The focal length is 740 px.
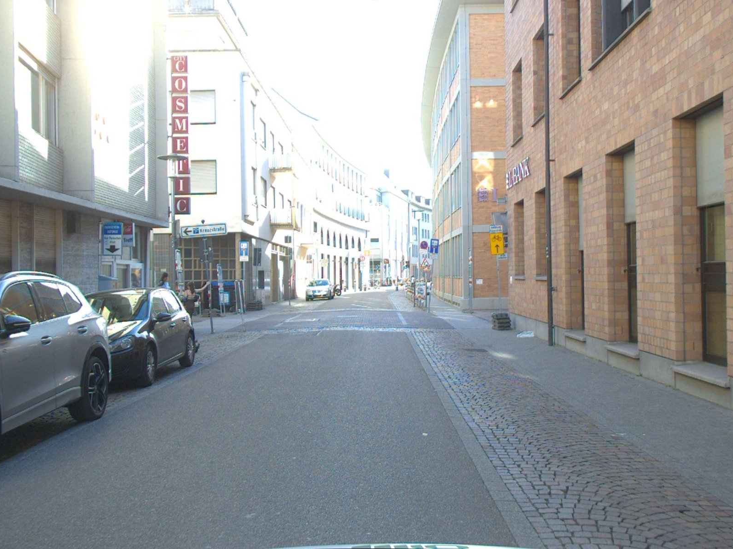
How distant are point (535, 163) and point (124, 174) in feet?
35.6

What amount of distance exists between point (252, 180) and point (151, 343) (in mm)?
24278

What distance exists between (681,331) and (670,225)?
140 cm

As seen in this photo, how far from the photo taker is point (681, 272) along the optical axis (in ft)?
32.9

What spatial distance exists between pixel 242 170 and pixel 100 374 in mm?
26606

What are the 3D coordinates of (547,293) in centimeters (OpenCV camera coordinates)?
(445, 46, 1816)

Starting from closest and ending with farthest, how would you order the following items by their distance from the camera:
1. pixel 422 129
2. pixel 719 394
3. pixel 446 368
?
pixel 719 394
pixel 446 368
pixel 422 129

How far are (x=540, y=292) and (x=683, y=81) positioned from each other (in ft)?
31.0

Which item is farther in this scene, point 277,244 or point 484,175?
point 277,244

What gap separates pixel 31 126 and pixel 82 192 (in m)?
1.73

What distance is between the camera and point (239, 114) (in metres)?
34.3

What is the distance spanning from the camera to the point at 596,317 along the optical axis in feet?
45.5

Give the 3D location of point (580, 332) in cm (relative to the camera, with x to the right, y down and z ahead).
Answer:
(442, 114, 1527)

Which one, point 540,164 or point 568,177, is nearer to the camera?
point 568,177

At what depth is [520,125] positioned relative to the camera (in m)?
22.0

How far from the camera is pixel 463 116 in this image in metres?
34.1

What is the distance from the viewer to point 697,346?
1000 centimetres

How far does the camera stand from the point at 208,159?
1354 inches

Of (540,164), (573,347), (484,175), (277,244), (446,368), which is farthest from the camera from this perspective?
(277,244)

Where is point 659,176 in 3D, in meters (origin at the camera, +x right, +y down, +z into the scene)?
(4.23, -1.35, 10.63)

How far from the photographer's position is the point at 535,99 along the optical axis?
19.0 meters

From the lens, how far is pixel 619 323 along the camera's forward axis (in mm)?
13001

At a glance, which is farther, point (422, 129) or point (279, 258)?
point (422, 129)
